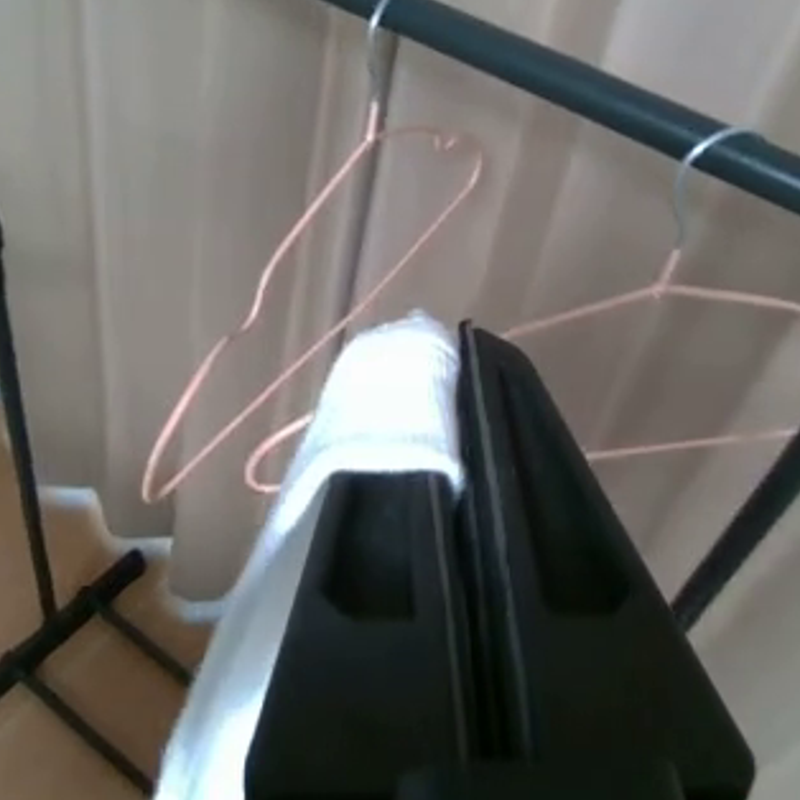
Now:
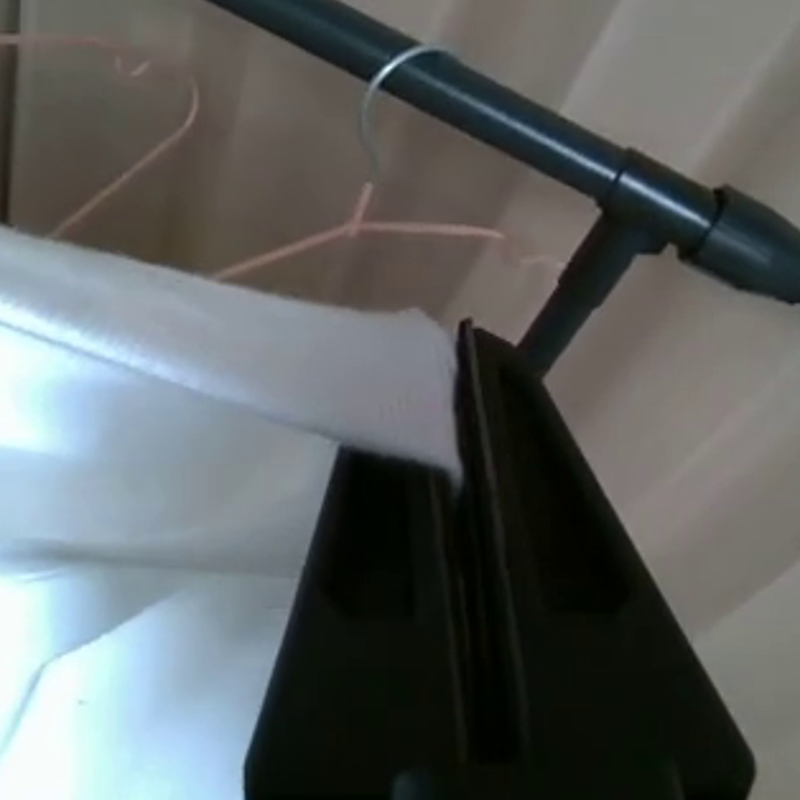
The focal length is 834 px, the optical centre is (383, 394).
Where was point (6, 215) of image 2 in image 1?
[356, 268]
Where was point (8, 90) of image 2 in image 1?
[366, 176]
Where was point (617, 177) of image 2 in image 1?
out of view
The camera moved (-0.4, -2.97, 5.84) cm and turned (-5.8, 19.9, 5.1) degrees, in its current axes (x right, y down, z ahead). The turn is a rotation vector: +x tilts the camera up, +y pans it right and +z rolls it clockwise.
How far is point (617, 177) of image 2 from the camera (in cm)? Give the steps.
Same point in image 1: out of view, so can't triangulate
Depth by eye ≈ 32.7 cm
